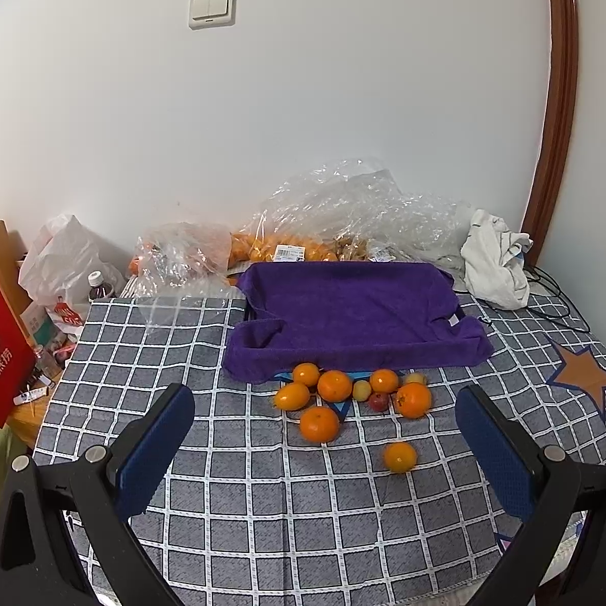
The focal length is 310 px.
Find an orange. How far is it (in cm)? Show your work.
Pixel: (318, 423)
Endpoints: (299, 424), (339, 424)
Apparent size = 339 - 299 = 40 px
Actual size ≈ 4.2 cm
Distance = focal length × actual size / apparent size = 310 × 4.2 / 40 = 32.5 cm
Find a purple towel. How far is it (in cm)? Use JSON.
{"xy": [346, 317], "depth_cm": 48.2}
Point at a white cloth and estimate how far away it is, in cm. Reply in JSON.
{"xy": [493, 252], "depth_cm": 52.9}
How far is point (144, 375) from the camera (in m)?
0.359
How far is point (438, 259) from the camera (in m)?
0.638
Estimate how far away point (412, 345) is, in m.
0.396
